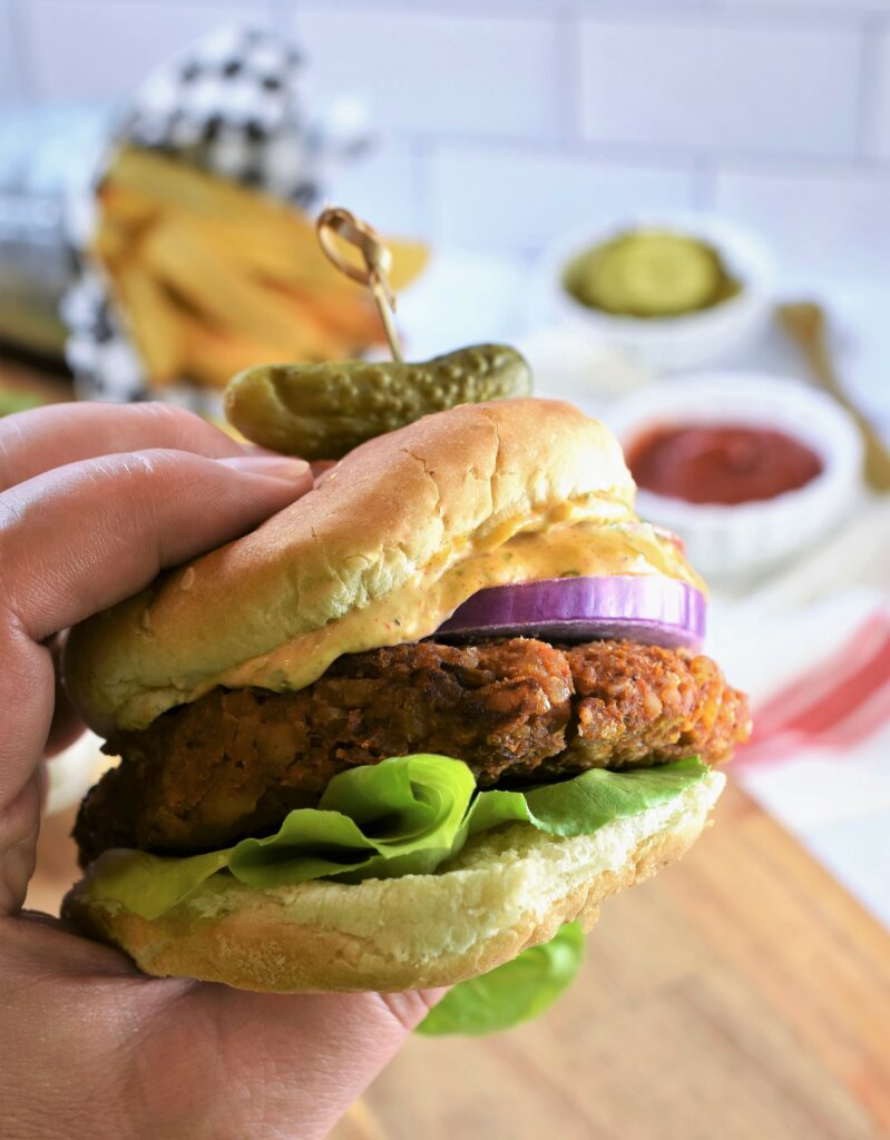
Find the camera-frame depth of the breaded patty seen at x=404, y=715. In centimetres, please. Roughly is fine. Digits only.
34

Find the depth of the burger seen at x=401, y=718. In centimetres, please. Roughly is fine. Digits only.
34

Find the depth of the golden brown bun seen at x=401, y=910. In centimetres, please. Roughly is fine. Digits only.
33

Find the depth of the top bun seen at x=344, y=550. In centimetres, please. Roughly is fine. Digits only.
33

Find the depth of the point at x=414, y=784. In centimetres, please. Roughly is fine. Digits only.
34

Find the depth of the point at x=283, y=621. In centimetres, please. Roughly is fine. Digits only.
34

